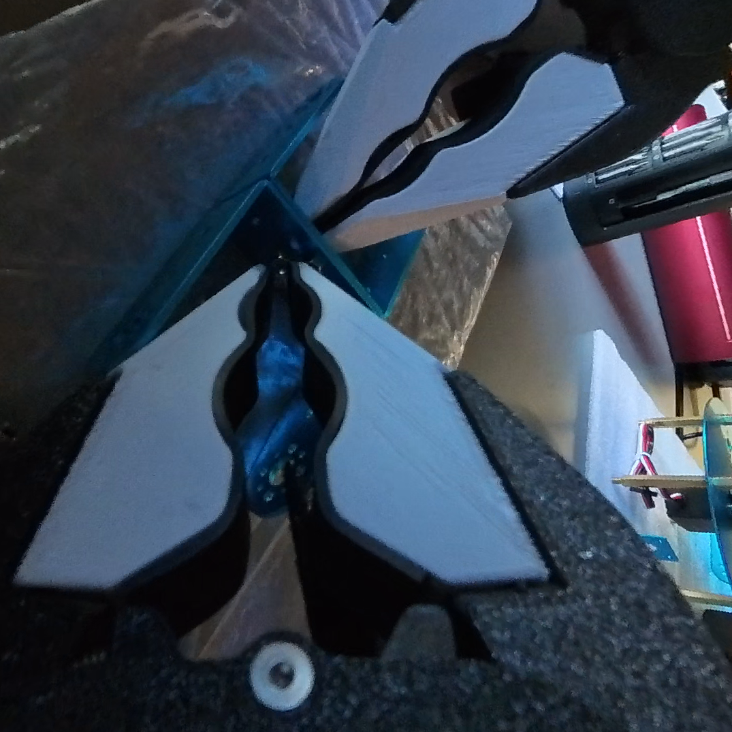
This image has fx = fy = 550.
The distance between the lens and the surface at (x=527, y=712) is 5.4 cm.
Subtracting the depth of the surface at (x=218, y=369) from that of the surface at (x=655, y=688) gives -3.1 cm.
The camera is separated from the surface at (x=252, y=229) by 15.0 cm.
